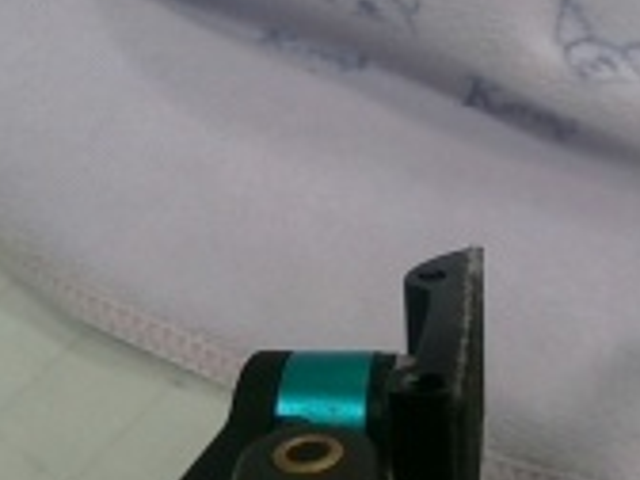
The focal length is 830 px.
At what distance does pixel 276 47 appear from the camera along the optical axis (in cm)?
18.3

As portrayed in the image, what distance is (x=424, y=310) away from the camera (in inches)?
3.50

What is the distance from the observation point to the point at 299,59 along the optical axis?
0.18m

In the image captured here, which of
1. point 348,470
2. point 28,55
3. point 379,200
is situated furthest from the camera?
point 28,55

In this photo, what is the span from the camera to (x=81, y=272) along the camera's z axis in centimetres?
15.9

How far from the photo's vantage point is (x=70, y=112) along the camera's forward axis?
17.9 centimetres

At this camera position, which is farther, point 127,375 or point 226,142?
point 226,142

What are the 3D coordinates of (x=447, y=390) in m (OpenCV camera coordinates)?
(0.011, 0.013, 0.070)

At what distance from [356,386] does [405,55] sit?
0.358ft

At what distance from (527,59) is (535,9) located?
0.034 feet

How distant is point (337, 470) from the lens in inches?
2.65

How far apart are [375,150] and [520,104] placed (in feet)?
0.10

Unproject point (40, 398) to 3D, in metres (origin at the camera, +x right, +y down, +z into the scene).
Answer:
(-0.046, 0.027, 0.151)

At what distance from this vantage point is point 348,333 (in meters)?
0.14

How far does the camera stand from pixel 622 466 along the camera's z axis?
12.9cm

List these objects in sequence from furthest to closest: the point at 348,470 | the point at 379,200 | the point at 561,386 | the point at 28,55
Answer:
the point at 28,55, the point at 379,200, the point at 561,386, the point at 348,470

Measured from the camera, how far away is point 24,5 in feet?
0.63

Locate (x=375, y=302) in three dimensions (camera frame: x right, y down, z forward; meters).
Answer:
(0.010, 0.011, 0.145)

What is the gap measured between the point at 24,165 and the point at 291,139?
50 mm

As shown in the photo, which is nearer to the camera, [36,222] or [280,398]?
[280,398]

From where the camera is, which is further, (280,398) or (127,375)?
(127,375)

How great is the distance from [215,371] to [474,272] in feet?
0.20
